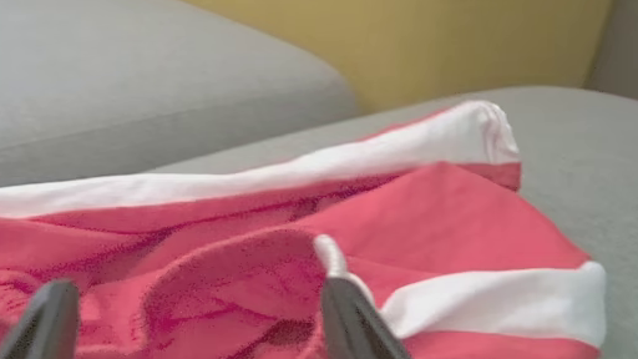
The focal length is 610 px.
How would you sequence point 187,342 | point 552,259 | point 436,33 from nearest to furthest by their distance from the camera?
point 187,342
point 552,259
point 436,33

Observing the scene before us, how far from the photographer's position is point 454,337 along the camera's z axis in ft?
0.62

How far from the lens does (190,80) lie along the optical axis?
24.40 inches

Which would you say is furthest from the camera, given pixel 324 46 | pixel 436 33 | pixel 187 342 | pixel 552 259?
pixel 324 46

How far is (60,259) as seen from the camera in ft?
0.63

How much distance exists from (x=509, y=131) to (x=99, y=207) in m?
0.19

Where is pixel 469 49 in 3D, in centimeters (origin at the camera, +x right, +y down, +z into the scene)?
(16.2, -14.1, 74.2)

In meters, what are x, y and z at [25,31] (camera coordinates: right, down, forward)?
(-0.339, -0.175, 0.683)

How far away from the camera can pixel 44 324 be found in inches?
3.17

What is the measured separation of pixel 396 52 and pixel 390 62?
1.4cm

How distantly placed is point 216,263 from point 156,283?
20 mm

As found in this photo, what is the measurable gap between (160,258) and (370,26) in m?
0.62

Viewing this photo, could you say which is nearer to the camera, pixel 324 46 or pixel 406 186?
pixel 406 186

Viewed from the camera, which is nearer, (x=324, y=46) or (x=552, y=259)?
(x=552, y=259)

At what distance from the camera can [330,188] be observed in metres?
0.25

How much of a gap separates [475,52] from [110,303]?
2.075 feet

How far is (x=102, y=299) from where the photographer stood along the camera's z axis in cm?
18.8

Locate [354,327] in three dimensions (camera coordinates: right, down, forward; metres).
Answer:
(0.005, 0.023, 0.094)

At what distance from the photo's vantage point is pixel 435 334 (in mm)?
189

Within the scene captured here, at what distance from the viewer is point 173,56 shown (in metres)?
0.67

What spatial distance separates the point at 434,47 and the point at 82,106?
1.318 ft

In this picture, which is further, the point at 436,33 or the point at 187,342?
the point at 436,33

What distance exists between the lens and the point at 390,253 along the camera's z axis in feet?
0.74
